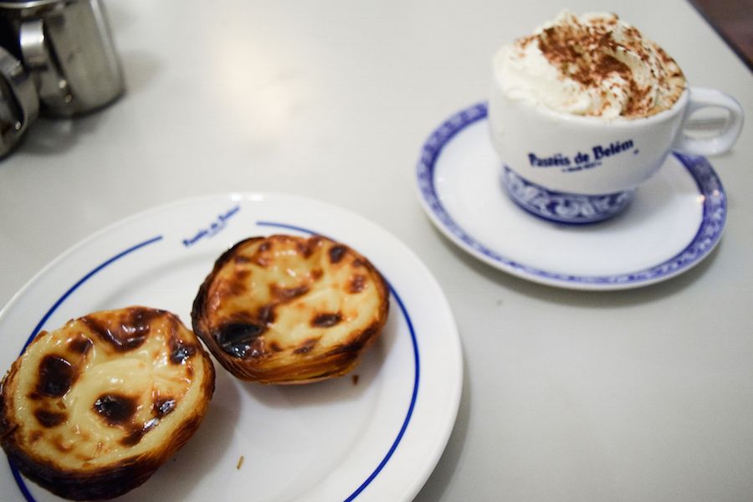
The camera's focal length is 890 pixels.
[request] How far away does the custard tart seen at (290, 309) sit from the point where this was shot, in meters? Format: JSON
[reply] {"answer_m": 0.377}
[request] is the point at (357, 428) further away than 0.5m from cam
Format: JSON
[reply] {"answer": false}
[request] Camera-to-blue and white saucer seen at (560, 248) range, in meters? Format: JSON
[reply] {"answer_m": 0.421}
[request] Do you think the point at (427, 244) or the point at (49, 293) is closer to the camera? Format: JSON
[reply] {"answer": "point at (49, 293)"}
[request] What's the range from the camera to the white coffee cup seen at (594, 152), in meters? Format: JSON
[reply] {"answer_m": 0.393}
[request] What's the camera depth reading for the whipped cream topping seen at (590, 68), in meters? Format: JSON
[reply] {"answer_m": 0.405}
